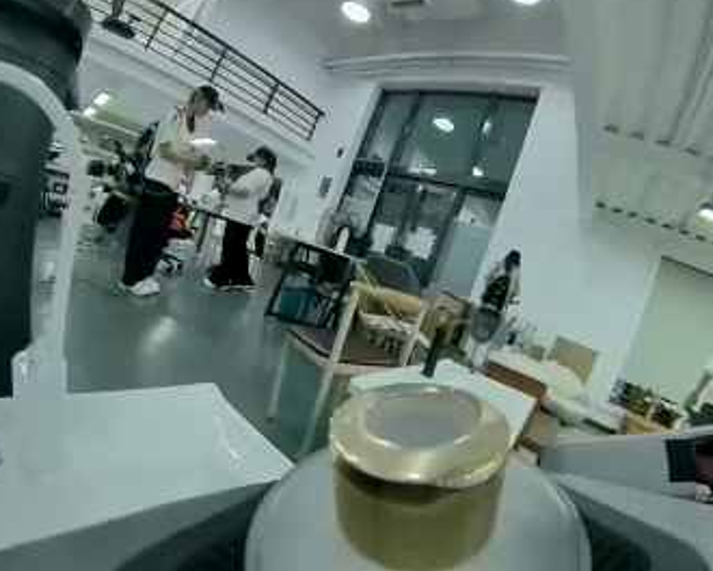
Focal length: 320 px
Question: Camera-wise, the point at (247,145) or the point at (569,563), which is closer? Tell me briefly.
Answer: The closer one is the point at (569,563).

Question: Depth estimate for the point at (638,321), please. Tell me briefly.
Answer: 3.25 meters, roughly.

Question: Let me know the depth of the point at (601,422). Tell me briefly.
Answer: Around 3.12 meters.

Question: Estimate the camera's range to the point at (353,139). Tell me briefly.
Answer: Roughly 6.33 meters.

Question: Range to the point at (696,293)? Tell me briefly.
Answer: 2.86 meters, roughly.

